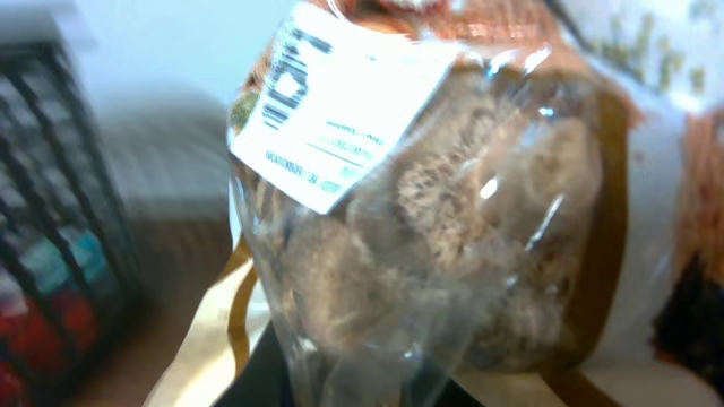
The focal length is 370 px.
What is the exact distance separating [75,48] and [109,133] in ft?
0.360

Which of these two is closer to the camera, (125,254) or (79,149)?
(79,149)

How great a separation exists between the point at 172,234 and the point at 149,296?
121 mm

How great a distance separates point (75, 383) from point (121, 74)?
1.167ft

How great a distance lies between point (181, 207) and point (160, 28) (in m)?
0.249

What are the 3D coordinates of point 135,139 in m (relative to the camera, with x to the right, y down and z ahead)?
(-0.307, -0.085, 0.501)

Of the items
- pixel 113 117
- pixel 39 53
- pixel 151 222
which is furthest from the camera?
pixel 151 222

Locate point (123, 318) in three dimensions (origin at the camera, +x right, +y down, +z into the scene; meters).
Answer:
(-0.240, 0.120, 0.373)

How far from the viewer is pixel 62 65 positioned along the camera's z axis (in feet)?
0.882

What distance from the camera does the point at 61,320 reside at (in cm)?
30.0

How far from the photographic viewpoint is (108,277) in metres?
0.346

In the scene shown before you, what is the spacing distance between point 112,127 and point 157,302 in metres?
0.252

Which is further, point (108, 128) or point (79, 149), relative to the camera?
point (108, 128)

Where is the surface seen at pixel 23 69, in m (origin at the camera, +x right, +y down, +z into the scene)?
(-0.225, -0.089, 0.245)

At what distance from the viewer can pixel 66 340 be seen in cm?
30.6

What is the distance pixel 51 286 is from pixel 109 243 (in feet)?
0.201

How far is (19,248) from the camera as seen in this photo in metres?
0.261

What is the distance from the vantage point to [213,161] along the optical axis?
505mm

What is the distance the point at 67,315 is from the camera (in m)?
0.305

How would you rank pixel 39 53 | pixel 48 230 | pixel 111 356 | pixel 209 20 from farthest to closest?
pixel 209 20 > pixel 111 356 > pixel 48 230 > pixel 39 53

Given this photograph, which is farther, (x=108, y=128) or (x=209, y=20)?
(x=108, y=128)

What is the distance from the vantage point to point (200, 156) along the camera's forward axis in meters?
0.503

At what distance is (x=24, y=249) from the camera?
0.865 feet
